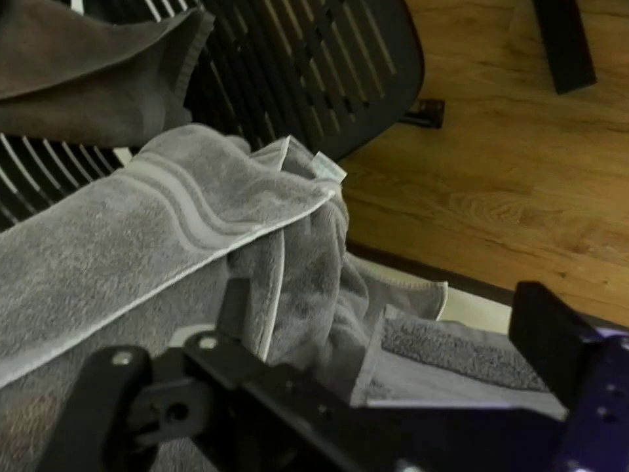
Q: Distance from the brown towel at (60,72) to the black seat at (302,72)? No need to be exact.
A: 0.34 m
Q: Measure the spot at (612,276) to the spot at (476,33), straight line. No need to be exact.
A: 0.66 m
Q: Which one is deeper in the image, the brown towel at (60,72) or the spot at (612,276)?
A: the spot at (612,276)
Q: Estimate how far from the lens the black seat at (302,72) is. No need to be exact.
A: 0.74 m
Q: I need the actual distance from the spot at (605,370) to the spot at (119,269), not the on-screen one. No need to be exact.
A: 0.29 m
